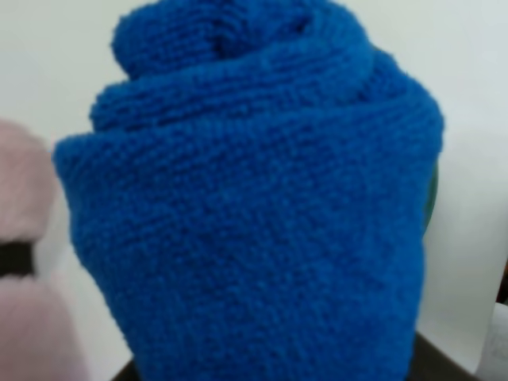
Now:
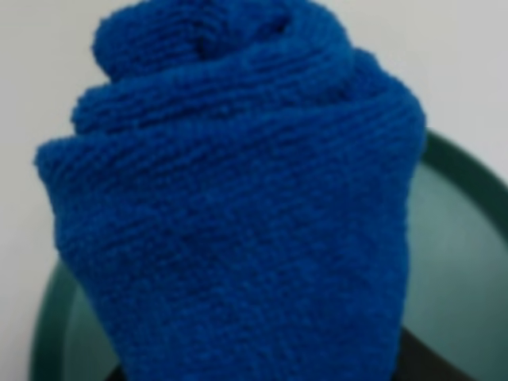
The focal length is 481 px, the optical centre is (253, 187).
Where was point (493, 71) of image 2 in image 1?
[428, 21]
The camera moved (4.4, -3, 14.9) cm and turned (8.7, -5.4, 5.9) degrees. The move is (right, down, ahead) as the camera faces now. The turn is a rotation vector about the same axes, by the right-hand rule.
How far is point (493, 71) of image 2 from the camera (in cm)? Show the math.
In image 1: (428, 21)
Lens distortion: small
Corrected for the turn = (428, 21) rotated by (-8.7, 5.4, -5.9) degrees = (458, 76)
Shift in x = 458 - 493 = -35 px
Pixels from centre = 458 - 253 = 205 px
Depth = (focal length * move right - pixels from centre * move ahead) / shift = (481 * 4.4 - 205 * 14.9) / (-35) = (2116.4 - 3054.5) / (-35) = -938.1 / (-35) = 26.8 cm
